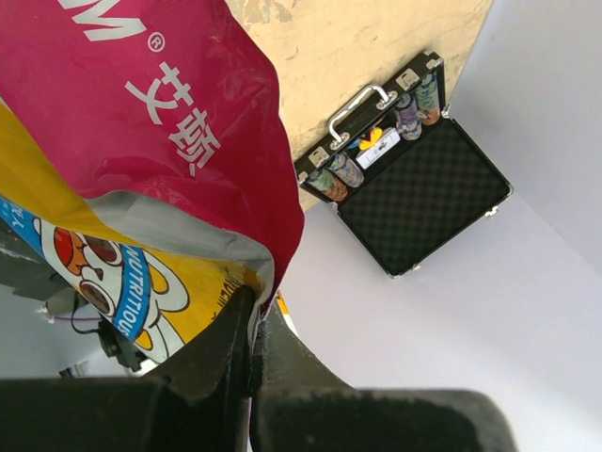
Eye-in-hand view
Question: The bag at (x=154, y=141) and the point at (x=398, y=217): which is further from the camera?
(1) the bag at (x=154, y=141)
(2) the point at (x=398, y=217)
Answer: (2) the point at (x=398, y=217)

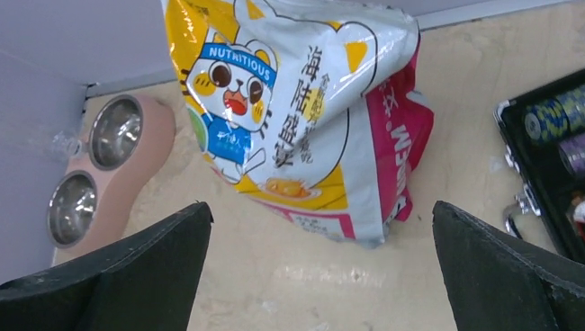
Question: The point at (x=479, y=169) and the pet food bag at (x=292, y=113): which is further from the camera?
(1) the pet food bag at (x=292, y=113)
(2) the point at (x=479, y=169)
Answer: (2) the point at (x=479, y=169)

